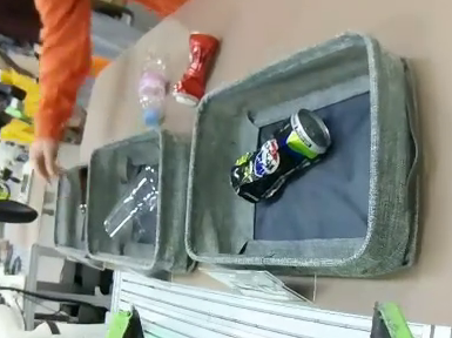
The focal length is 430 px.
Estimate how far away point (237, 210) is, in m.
0.59
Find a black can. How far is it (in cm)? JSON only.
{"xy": [301, 141], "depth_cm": 46.3}
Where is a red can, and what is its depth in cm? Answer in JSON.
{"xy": [189, 90], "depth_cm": 72.2}
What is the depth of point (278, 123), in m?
0.56
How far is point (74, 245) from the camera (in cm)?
110.9
